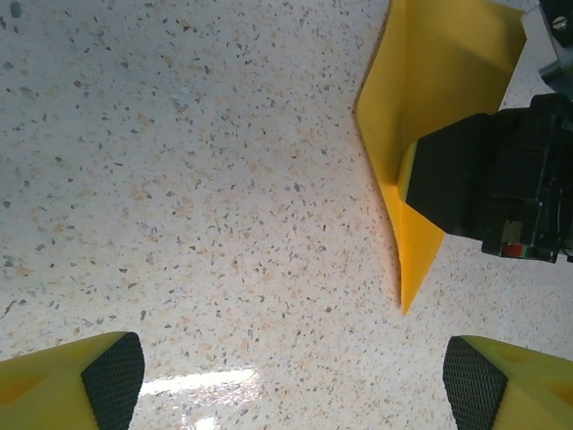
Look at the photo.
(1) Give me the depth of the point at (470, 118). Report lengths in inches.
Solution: 7.2in
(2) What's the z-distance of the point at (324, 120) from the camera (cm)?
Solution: 21.0cm
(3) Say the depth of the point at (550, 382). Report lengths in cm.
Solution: 6.8cm
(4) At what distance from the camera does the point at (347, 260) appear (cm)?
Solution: 22.7cm
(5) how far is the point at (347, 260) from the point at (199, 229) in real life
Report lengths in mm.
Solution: 94mm
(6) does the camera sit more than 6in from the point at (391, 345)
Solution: yes
